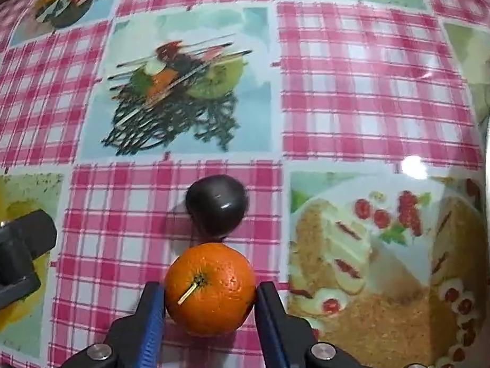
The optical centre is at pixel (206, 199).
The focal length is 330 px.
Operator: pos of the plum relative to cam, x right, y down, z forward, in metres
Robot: (0.004, 0.000, 0.139)
